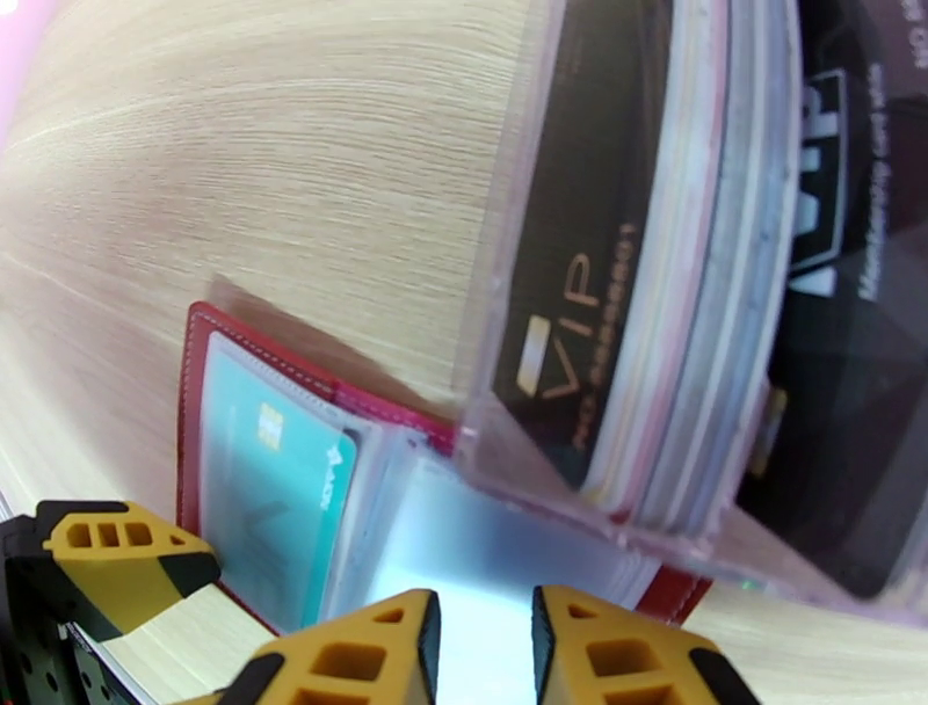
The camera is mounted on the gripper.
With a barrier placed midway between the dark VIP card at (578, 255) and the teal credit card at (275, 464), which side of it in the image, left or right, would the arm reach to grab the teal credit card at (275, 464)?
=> Left
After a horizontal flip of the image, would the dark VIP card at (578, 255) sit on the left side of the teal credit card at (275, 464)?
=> Yes
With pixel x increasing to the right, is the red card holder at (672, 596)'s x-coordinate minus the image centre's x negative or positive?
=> Positive
